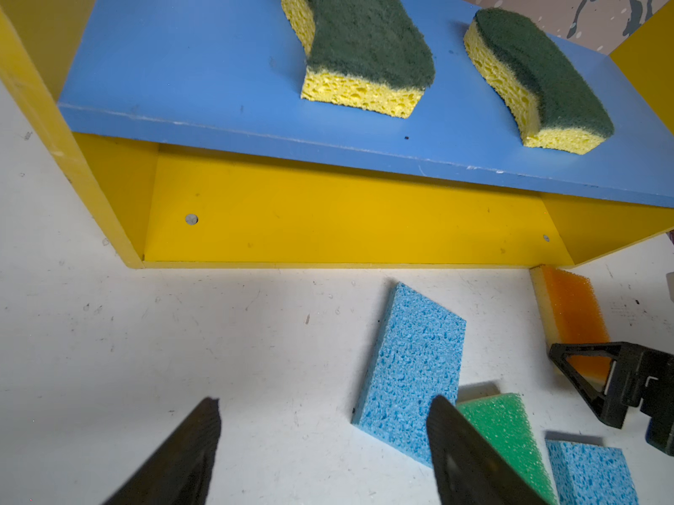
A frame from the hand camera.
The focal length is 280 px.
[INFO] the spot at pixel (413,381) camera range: 24 cm.
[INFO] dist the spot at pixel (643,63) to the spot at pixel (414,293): 35 cm.
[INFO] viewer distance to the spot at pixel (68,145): 11 cm.
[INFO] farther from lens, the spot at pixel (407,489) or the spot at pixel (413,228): The spot at pixel (413,228).
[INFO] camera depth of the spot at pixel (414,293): 27 cm.
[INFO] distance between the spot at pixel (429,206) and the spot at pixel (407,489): 25 cm.
